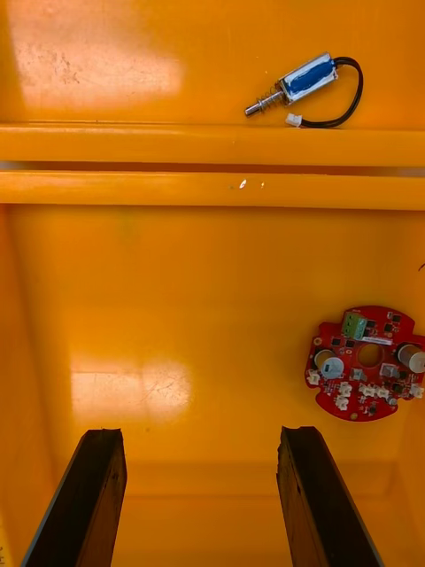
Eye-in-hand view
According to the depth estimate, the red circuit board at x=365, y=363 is 25.9 cm from the camera.
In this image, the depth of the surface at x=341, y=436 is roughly 29.0 cm.
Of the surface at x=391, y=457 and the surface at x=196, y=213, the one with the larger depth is the surface at x=391, y=457.
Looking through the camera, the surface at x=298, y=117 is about 20.4 cm away.
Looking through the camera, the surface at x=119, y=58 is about 19.6 cm away.
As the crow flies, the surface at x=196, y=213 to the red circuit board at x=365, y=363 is 16.7 cm.
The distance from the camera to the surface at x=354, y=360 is 25.4 cm.
